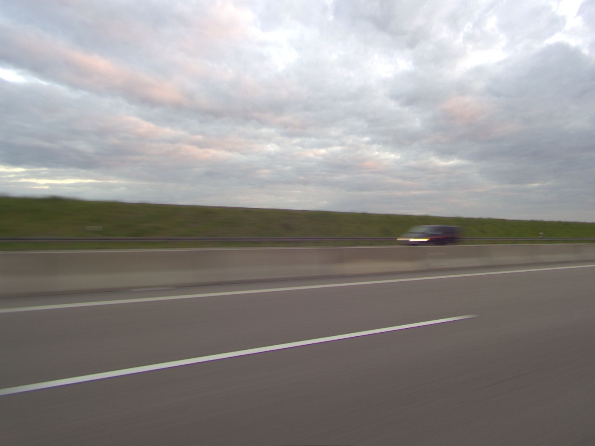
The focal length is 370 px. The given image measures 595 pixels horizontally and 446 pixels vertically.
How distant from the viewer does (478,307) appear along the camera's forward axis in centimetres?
666

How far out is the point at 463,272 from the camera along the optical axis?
1167 cm

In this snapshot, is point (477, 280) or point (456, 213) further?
point (456, 213)

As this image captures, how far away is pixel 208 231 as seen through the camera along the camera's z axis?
31.7m

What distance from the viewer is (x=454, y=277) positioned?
10610 mm

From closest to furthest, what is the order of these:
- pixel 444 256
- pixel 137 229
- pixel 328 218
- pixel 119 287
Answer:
pixel 119 287, pixel 444 256, pixel 137 229, pixel 328 218

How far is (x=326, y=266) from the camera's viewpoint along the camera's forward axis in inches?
415

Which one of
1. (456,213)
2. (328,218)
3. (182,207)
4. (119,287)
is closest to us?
(119,287)

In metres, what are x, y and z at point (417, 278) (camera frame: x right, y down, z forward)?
(3.42, 1.52, 10.29)

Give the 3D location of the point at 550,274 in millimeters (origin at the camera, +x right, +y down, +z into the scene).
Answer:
(8274, 1609, 11529)

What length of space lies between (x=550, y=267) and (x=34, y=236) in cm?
3028

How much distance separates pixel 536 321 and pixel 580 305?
2.17m

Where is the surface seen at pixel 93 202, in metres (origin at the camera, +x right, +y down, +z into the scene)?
(-16.42, -1.55, 30.46)

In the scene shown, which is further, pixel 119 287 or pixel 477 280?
pixel 477 280

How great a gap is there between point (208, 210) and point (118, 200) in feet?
24.1

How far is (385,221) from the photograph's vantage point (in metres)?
42.7

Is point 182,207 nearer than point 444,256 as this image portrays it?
No

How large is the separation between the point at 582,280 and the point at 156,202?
3117 cm

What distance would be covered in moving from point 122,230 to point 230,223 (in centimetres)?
869

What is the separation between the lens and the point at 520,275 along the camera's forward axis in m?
11.0

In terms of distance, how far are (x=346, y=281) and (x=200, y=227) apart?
24164mm

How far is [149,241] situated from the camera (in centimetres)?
2516

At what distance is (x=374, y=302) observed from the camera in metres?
7.05
